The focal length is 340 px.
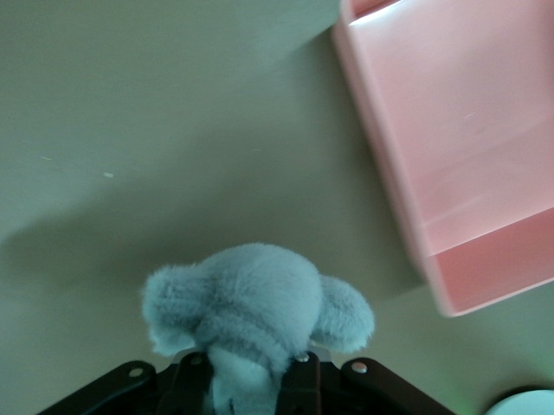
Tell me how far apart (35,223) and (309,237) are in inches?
12.83

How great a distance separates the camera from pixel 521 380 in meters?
0.51

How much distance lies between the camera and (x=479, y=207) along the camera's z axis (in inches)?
16.09

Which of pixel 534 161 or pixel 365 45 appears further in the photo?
pixel 534 161

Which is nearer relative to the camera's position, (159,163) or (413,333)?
(159,163)

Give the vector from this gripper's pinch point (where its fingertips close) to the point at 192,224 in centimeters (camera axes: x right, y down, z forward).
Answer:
(-9.2, -4.1, 23.6)

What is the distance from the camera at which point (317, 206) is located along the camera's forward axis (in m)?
0.40

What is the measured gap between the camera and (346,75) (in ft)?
1.15

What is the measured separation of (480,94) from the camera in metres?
0.36

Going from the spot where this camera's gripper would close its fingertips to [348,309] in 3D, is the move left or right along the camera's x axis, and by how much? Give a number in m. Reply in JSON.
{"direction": "right", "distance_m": 0.040}

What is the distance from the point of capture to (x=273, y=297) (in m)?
0.12

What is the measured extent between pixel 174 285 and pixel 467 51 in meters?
0.38

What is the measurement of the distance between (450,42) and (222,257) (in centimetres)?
34.5

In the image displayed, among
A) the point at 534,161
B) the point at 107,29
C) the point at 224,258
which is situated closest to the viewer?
the point at 224,258

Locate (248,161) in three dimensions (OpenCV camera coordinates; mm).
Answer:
(-35, -54, 377)

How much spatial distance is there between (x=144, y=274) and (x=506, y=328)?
1.649 feet

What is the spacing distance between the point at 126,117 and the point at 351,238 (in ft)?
0.96

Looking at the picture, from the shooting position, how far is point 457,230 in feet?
1.37

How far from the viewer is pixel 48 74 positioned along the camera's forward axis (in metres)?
0.34

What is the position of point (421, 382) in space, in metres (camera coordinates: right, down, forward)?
(0.214, 0.261, 0.497)

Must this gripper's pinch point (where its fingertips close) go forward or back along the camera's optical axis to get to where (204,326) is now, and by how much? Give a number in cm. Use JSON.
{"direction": "back", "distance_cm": 4.4}

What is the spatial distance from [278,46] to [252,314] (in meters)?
0.30

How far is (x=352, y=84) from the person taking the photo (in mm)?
354

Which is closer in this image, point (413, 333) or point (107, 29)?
point (107, 29)

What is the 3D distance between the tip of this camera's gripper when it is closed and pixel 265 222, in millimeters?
243

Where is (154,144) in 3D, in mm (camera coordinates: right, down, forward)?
(-137, -71, 367)

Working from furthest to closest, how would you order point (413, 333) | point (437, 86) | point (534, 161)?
1. point (413, 333)
2. point (534, 161)
3. point (437, 86)
